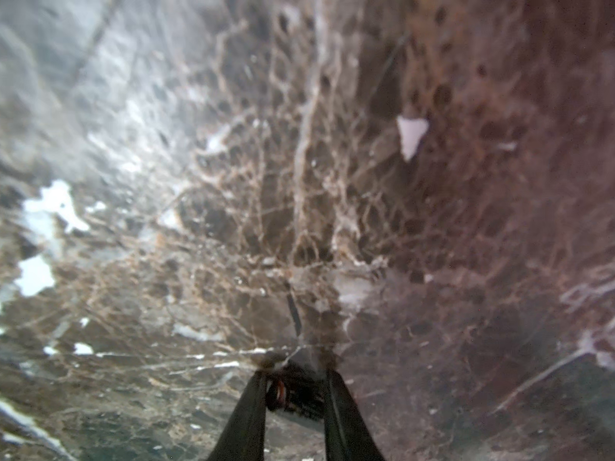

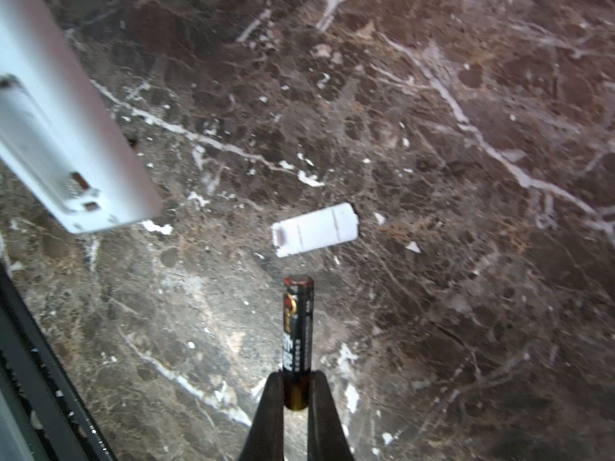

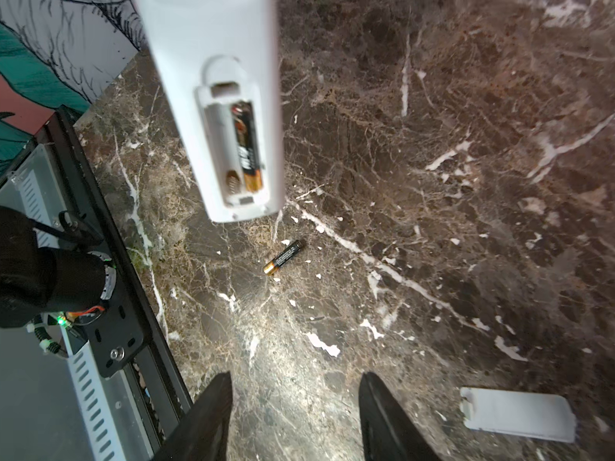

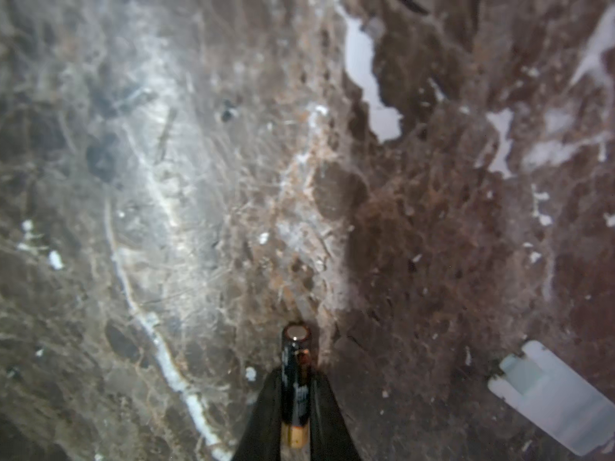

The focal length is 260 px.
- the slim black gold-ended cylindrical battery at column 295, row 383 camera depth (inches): 3.5
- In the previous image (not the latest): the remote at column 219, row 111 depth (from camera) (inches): 4.5
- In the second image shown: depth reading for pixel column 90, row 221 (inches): 4.7
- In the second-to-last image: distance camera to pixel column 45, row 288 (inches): 8.7
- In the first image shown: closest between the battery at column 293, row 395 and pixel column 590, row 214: pixel column 590, row 214
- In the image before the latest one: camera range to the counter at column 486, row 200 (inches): 8.5
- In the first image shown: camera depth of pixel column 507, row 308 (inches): 3.3
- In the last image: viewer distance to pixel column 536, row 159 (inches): 3.3
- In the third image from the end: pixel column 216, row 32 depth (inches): 9.4
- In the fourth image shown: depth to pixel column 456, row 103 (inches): 3.1
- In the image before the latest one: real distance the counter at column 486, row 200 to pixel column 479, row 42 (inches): 5.5
